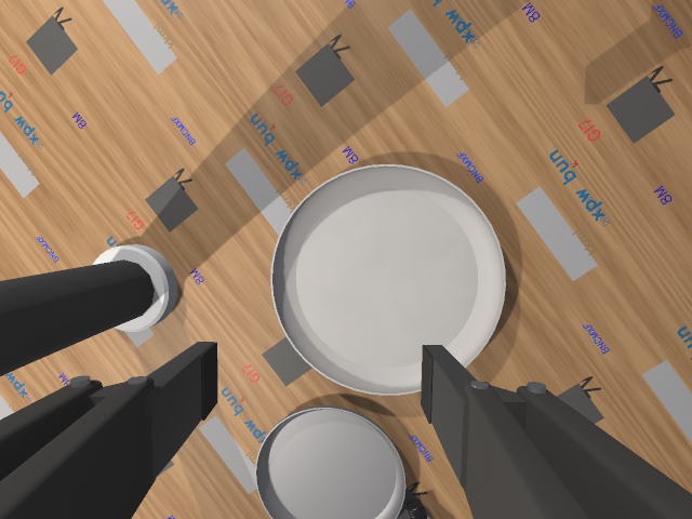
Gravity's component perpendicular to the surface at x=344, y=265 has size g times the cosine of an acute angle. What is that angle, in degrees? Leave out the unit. 0
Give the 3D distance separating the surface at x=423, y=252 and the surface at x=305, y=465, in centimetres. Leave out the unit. 25.6
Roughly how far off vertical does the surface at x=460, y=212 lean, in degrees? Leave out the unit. 66
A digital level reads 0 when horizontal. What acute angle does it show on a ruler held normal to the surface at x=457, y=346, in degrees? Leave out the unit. 66
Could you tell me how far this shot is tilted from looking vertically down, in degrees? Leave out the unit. 9
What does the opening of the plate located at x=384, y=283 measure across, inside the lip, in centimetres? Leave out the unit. 21.5
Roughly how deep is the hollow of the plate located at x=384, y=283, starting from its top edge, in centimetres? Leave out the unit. 1.8
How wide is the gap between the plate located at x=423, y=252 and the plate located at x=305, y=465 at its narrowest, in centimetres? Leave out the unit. 2.5
